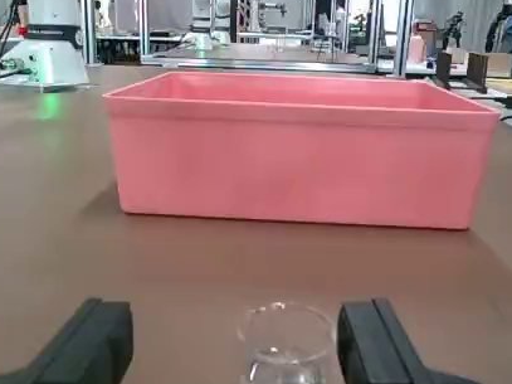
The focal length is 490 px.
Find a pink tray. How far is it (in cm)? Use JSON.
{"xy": [208, 144], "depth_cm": 39.1}
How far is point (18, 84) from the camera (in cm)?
110.5
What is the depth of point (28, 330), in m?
0.26
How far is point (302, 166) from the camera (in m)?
0.39
